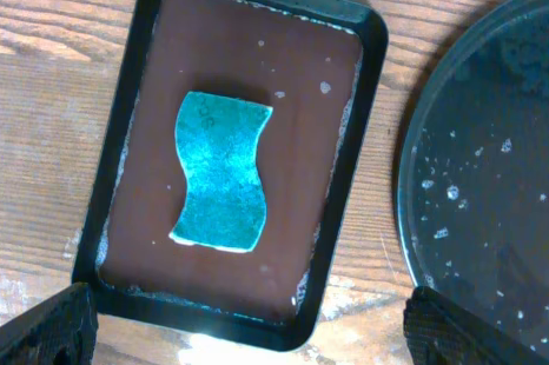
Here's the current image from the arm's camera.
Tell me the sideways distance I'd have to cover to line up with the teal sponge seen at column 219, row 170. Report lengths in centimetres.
2.4 left
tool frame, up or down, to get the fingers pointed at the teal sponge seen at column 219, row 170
down
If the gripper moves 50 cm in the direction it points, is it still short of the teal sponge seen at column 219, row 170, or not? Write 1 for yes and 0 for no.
0
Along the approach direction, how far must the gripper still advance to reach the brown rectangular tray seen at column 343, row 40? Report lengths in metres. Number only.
0.263
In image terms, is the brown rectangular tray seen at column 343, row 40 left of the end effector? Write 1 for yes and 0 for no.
0
